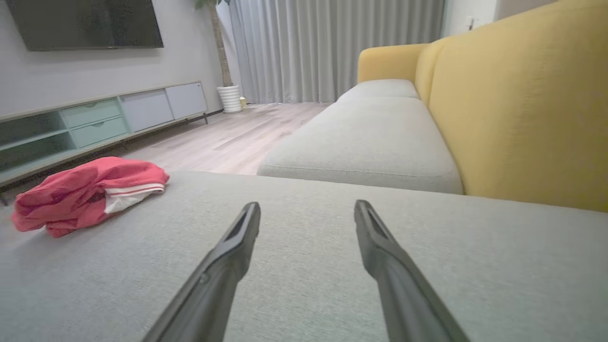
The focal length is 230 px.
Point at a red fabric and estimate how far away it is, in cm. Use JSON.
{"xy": [62, 204], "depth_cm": 34.5}
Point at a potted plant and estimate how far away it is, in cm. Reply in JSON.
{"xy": [229, 90], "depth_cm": 339.8}
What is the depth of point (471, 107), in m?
0.602
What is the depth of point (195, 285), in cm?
6.7
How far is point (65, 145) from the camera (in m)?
1.717
